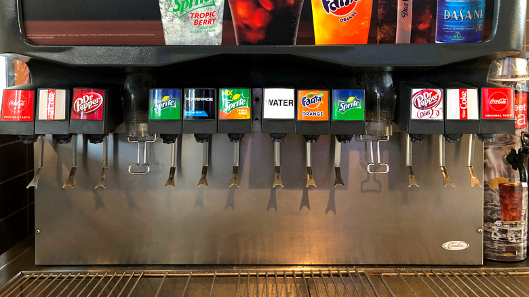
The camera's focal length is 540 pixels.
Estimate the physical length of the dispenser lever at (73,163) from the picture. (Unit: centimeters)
11.0 cm

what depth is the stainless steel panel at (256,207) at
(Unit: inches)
47.5 in

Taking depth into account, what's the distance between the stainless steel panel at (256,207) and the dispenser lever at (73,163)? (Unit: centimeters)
40.6 cm

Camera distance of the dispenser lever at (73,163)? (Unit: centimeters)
116.7 cm

